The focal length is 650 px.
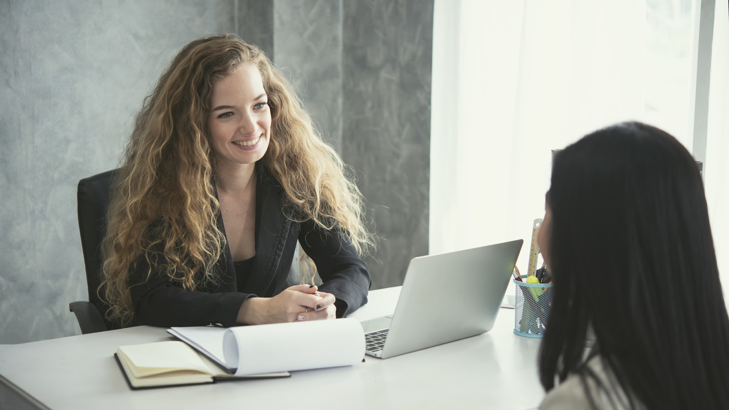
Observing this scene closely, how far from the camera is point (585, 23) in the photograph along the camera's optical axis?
2328 millimetres

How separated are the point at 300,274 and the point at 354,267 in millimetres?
403

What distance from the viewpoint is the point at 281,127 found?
1.95 meters

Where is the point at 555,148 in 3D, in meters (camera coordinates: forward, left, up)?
(2.45, -0.71, 0.21)

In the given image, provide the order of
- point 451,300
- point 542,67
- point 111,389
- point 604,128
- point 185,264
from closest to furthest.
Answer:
point 604,128
point 111,389
point 451,300
point 185,264
point 542,67

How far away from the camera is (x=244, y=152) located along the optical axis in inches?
68.9

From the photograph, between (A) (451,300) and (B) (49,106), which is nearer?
(A) (451,300)

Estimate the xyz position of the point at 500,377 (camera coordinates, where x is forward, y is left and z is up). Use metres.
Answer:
(1.12, -0.23, -0.30)

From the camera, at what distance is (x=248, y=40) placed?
328cm

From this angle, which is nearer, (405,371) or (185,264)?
(405,371)

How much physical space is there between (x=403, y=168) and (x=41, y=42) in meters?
1.70

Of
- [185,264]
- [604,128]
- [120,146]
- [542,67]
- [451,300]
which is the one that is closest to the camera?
[604,128]

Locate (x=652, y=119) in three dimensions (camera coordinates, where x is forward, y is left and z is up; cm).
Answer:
(219, -97, 29)

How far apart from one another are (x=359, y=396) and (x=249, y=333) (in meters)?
0.22

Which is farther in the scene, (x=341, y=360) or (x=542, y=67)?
(x=542, y=67)

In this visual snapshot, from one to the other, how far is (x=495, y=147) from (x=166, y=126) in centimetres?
145

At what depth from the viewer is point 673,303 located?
65cm

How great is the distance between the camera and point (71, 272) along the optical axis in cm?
289

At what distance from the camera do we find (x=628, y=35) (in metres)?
2.20

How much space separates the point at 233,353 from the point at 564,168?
684 millimetres

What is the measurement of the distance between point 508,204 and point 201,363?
5.72ft

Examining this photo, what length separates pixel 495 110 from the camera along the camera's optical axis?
272cm

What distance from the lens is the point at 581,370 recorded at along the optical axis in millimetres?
668
